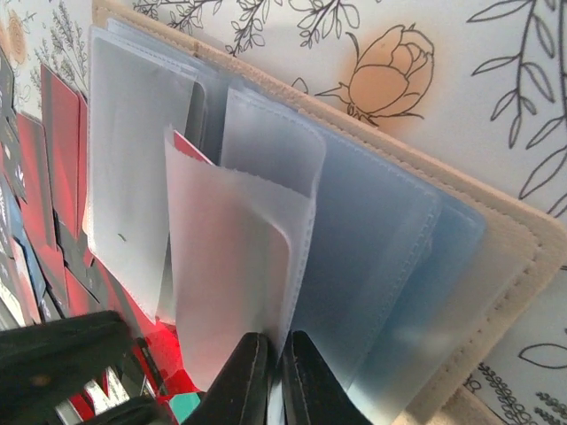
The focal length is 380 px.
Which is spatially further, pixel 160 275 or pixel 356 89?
pixel 160 275

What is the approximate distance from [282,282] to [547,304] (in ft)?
0.17

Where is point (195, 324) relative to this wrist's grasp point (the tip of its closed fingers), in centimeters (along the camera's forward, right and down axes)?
(2.2, -2.7, 0.0)

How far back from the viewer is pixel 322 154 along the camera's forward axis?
0.09 m

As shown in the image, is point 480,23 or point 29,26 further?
point 29,26

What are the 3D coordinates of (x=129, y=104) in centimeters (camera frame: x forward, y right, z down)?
(12.6, -5.2, -3.6)

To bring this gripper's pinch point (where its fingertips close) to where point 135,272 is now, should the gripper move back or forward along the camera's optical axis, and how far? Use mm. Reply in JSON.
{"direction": "forward", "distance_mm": 52}

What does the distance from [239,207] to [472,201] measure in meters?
0.05

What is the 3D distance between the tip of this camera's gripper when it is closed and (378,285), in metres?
0.03

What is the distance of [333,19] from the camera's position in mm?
83

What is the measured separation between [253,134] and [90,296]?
0.616 feet

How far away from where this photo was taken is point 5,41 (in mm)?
239

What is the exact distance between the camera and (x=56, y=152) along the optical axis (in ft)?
0.70

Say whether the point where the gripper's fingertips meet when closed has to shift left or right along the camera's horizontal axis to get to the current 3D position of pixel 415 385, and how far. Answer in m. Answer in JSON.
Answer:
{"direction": "right", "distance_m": 0.032}

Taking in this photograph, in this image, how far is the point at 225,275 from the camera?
0.10 m

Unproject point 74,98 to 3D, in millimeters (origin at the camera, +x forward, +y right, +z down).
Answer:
(181, -101, -55)

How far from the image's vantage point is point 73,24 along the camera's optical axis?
16.8 centimetres

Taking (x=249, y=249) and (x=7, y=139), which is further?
(x=7, y=139)

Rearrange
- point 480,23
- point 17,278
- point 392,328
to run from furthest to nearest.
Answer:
point 17,278 > point 392,328 > point 480,23

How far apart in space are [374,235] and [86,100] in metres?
0.16

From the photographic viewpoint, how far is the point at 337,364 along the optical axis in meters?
0.10

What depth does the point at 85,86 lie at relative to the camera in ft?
0.57

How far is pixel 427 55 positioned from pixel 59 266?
271mm

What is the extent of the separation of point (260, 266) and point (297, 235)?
15mm

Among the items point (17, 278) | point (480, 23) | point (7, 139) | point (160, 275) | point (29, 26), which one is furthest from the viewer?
point (17, 278)

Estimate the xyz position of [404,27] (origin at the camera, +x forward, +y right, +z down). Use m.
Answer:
(0.073, 0.023, -0.035)

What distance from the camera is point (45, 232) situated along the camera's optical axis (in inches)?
10.40
